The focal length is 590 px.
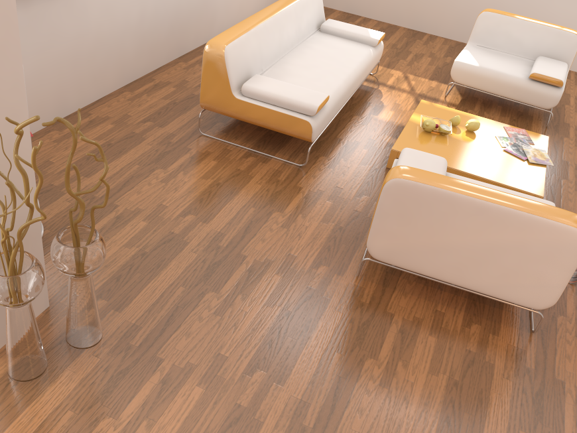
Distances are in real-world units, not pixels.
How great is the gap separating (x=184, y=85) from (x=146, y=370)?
2855 mm

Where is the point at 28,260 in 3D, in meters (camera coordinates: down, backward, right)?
(0.16, -2.10, -0.94)

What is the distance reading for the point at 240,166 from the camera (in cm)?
380

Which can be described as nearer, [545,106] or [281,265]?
[281,265]

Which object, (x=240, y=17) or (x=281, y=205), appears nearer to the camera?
(x=281, y=205)

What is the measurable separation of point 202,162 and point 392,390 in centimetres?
194

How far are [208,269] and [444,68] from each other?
3.98 meters

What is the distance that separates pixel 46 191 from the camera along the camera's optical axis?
3.26 meters

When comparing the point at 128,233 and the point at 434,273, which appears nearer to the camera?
the point at 434,273

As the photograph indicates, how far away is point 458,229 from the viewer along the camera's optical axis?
270 cm

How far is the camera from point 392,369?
102 inches

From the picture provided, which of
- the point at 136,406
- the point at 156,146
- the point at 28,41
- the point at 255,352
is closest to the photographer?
the point at 136,406

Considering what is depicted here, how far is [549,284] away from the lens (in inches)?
107

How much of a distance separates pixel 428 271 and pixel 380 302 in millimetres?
281

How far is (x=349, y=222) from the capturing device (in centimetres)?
347

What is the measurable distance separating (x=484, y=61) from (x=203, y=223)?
319 centimetres

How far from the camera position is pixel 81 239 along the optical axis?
2292 mm

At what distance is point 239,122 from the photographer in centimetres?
430

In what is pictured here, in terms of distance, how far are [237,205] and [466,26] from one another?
4464 millimetres

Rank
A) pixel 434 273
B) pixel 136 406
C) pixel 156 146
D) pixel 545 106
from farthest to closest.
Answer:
pixel 545 106, pixel 156 146, pixel 434 273, pixel 136 406

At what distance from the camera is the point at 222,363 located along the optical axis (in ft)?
8.12

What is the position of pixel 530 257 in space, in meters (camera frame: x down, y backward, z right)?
(0.18, -2.67, 1.08)

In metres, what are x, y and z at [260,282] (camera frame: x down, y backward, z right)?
(0.33, -2.93, -0.14)
